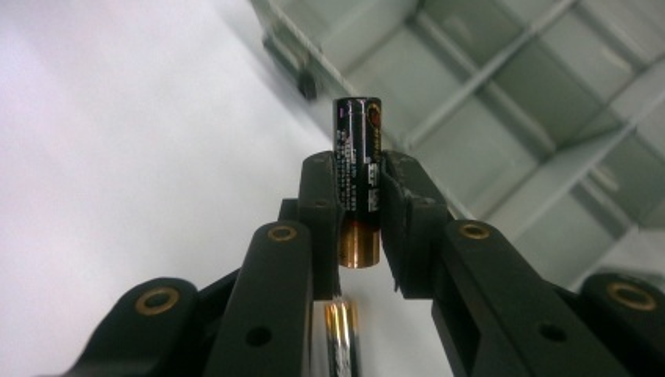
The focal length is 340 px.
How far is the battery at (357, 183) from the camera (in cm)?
9.3
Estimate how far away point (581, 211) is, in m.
0.154
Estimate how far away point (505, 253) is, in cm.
6.6
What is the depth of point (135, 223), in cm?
16.0
